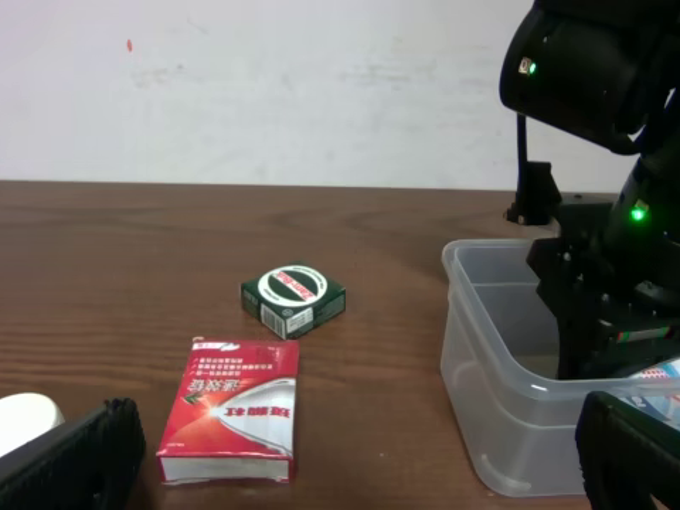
Along the camera's viewing axis, the spot at pixel 486,213 is 0.570 meters out.
Of the spot at pixel 458,435 and the spot at pixel 301,131, the shallower in depth is the spot at pixel 458,435.
The distance from the spot at pixel 458,435 to the spot at pixel 218,57 is 0.477 meters.
The distance from the camera to the spot at pixel 218,57 is 0.538 meters.
